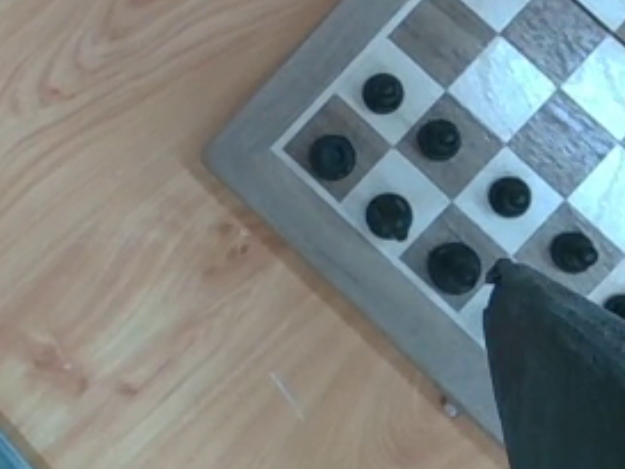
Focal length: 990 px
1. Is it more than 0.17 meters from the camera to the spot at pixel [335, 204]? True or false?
true
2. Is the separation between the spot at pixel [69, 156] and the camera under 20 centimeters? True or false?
false
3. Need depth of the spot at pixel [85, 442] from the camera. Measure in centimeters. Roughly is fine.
41
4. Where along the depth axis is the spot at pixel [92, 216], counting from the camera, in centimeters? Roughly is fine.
41
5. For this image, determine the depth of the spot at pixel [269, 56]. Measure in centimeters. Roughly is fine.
41
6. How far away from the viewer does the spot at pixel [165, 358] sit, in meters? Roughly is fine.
0.41
